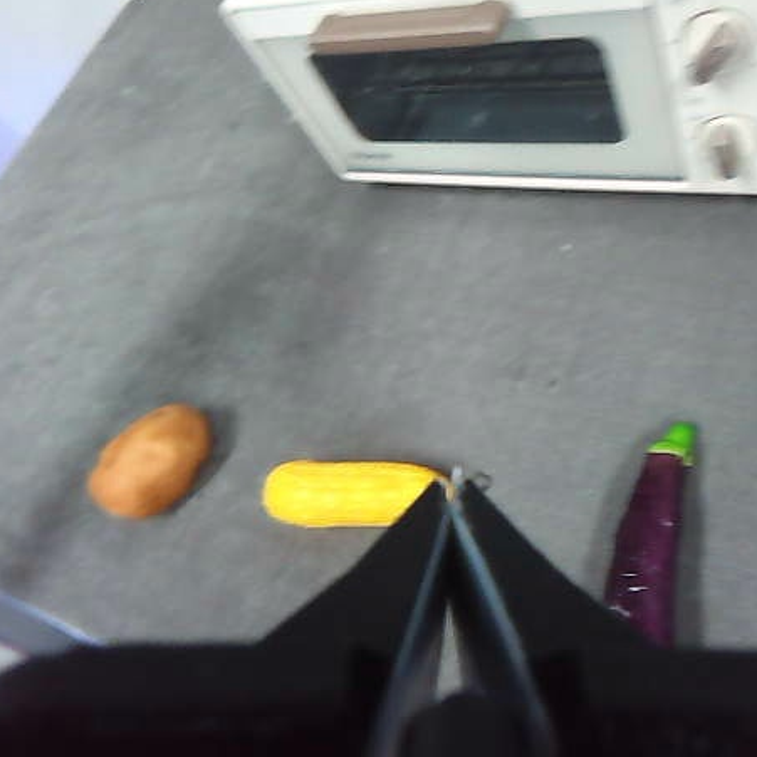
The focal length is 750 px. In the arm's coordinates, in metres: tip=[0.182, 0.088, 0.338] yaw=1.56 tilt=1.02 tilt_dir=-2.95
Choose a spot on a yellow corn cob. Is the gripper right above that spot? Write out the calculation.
Yellow corn cob: pixel (304, 492)
Where the gripper would land: below the picture
Error right in the picture ≈ -0.195 m
Error up in the picture ≈ 0.163 m
Picture right, in the arm's axes = (cos(yaw), sin(yaw)) = (cos(1.56), sin(1.56)) = (0.011, 1.000)
Picture up, in the arm's axes = (-sin(yaw), cos(yaw)) = (-1.000, 0.011)
Move = error right · picture right + error up · picture up = -0.195 · (0.011, 1.000) + 0.163 · (-1.000, 0.011) = (-0.165, -0.193) m
Target = tip + move = (0.182, 0.088) + (-0.165, -0.193) = (0.017, -0.105) m
Distance to move = √((-0.165)² + (-0.193)²) = 0.254 m
Lined up (within 0.02 m)? 0.254 ≥ 0.02, so no
